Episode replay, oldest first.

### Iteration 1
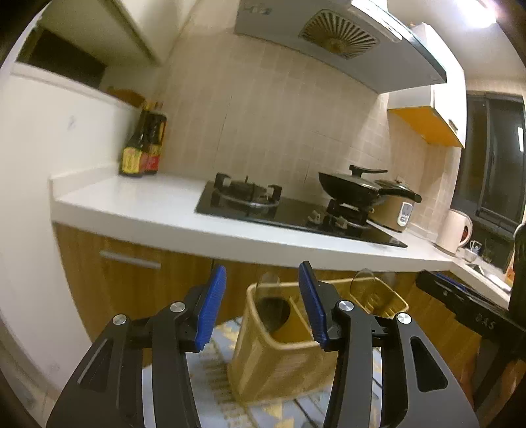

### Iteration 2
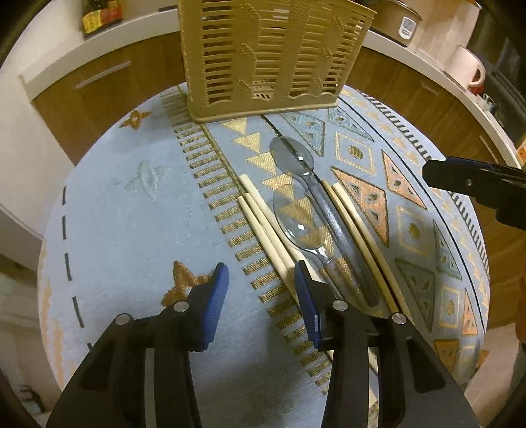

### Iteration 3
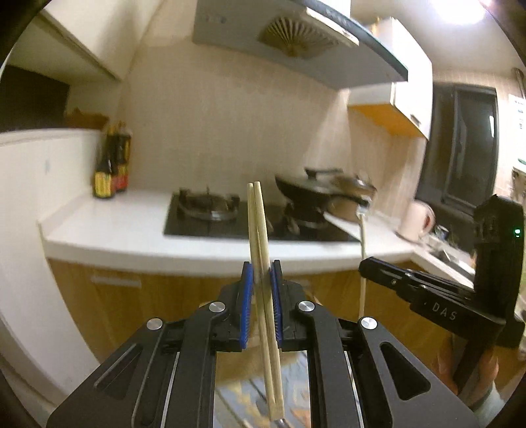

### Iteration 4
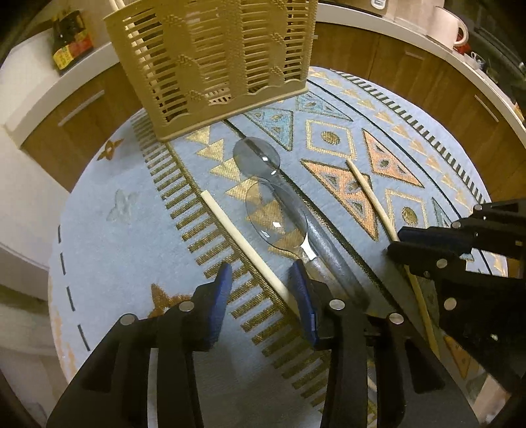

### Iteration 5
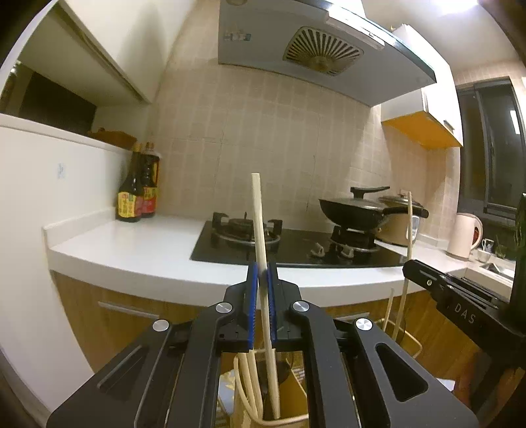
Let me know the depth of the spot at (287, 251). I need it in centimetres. Roughly 54.3 centimeters from the viewpoint.
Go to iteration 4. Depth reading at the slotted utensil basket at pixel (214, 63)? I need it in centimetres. It's 13.0 centimeters away.
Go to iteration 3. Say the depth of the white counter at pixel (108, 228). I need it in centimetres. I'd estimate 42.6 centimeters.
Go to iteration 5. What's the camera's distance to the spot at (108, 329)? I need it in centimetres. That's 30.7 centimeters.
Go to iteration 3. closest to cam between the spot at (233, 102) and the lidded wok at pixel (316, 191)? Pretty sure it's the lidded wok at pixel (316, 191).
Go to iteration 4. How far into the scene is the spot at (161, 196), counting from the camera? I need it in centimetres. 15.4 centimeters, roughly.
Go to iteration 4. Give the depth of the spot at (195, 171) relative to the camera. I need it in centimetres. Roughly 16.2 centimeters.
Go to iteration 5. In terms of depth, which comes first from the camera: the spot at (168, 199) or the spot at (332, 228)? the spot at (168, 199)
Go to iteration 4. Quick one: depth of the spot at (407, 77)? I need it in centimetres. 46.9 centimeters.
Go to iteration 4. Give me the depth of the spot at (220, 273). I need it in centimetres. Depth: 10.9 centimeters.
